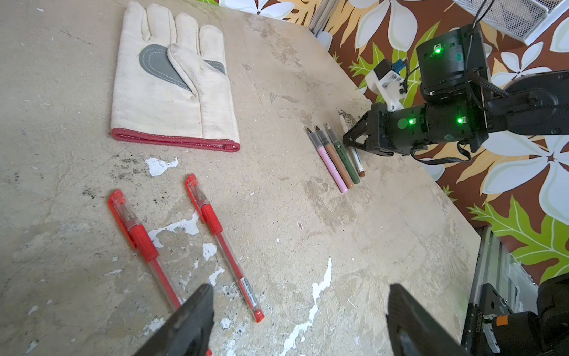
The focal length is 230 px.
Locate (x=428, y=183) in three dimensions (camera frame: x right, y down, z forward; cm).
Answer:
(34.0, 1.2, 52.1)

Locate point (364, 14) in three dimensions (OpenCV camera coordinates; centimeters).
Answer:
(22.8, -43.5, 62.4)

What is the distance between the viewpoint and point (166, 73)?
30.1 centimetres

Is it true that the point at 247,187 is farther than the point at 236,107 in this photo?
No

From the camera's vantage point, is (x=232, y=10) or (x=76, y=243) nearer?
(x=76, y=243)

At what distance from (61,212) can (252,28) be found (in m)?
0.463

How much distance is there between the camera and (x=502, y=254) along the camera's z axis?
1.669 ft

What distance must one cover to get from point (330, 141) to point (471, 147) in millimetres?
210

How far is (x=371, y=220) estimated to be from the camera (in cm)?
35.8

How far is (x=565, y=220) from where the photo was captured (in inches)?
17.37

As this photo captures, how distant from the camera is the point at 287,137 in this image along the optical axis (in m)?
0.365

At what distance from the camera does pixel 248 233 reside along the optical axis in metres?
0.254

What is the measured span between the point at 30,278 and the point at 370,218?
35.8cm

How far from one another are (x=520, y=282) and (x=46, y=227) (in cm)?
77.4

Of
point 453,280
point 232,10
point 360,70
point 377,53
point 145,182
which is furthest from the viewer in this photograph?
point 360,70

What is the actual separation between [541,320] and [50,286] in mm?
498

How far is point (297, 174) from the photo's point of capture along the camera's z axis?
334 millimetres

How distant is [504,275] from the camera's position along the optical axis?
46.3cm

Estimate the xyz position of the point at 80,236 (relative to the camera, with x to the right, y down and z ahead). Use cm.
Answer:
(-15.5, 4.1, 19.1)

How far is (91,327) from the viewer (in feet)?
0.556

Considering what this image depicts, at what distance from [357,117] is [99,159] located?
18.16 inches

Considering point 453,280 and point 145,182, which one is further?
point 453,280

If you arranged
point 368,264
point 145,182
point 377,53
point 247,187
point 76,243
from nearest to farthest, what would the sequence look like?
1. point 76,243
2. point 145,182
3. point 247,187
4. point 368,264
5. point 377,53
